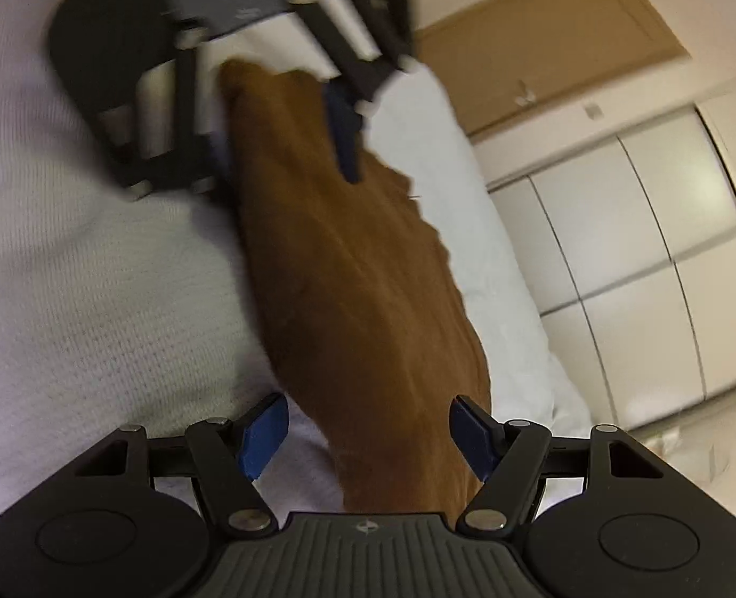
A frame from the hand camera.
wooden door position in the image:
x=542, y=48
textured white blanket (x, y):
x=79, y=283
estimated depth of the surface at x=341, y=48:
0.147 m
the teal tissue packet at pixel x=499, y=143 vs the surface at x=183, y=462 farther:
teal tissue packet not found
